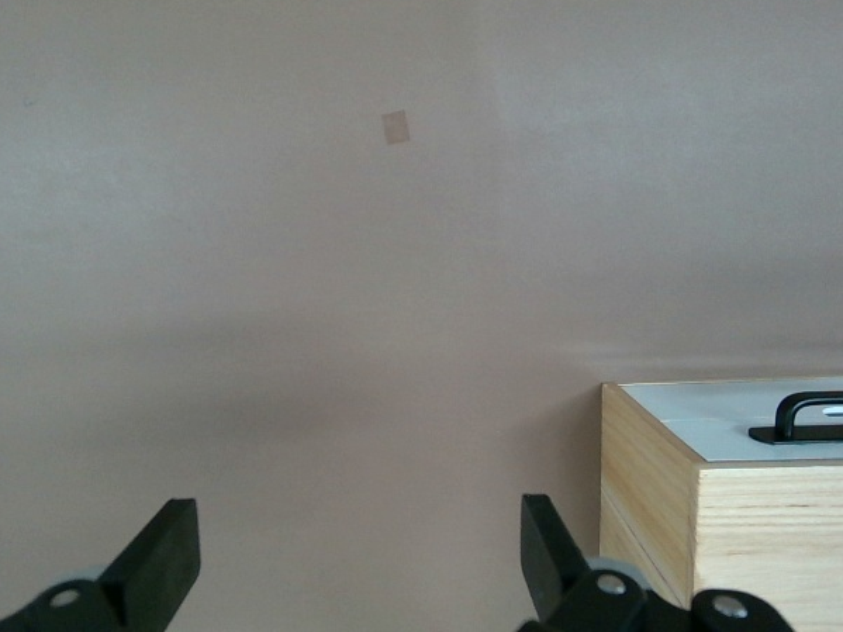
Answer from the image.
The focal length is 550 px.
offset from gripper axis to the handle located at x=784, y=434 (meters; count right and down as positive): [+0.303, +0.060]
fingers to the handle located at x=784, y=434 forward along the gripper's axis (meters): 0.240
